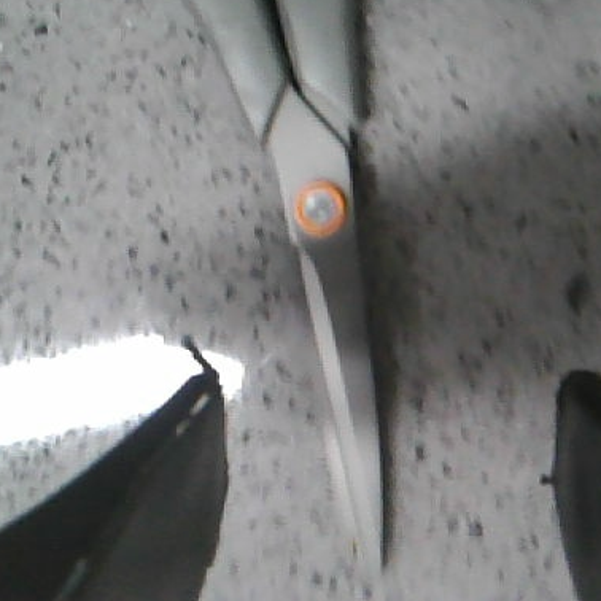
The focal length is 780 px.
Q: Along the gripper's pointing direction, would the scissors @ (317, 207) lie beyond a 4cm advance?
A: Yes
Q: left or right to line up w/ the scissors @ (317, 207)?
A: Left
